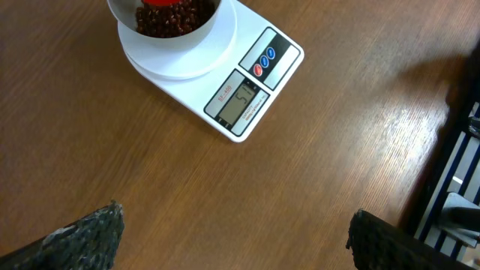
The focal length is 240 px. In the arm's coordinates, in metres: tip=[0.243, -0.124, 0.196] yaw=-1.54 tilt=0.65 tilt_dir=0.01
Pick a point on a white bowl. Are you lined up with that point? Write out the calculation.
White bowl: pixel (167, 42)
Where the gripper would land if lowered straight down: (237, 195)
Error right in the picture ≈ -0.071 m
Error up in the picture ≈ 0.153 m
Picture right, in the arm's axes = (cos(yaw), sin(yaw)) = (cos(-1.54), sin(-1.54)) = (0.031, -1.000)
Picture up, in the arm's axes = (-sin(yaw), cos(yaw)) = (1.000, 0.031)
Move = error right · picture right + error up · picture up = -0.071 · (0.031, -1.000) + 0.153 · (1.000, 0.031) = (0.151, 0.076) m
Goal = tip + move = (0.243, -0.124) + (0.151, 0.076) = (0.394, -0.048) m
Distance to move = √(0.151² + 0.076²) = 0.169 m
Lined up (within 0.02 m)? 0.169 ≥ 0.02, so no
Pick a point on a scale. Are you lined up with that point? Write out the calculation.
Scale: pixel (226, 77)
Where the gripper would land if lowered straight down: (237, 195)
Error right in the picture ≈ -0.015 m
Error up in the picture ≈ 0.142 m
Picture right, in the arm's axes = (cos(yaw), sin(yaw)) = (cos(-1.54), sin(-1.54)) = (0.031, -1.000)
Picture up, in the arm's axes = (-sin(yaw), cos(yaw)) = (1.000, 0.031)
Move = error right · picture right + error up · picture up = -0.015 · (0.031, -1.000) + 0.142 · (1.000, 0.031) = (0.142, 0.019) m
Goal = tip + move = (0.243, -0.124) + (0.142, 0.019) = (0.385, -0.105) m
Distance to move = √(0.142² + 0.019²) = 0.143 m
Lined up (within 0.02 m)? 0.143 ≥ 0.02, so no
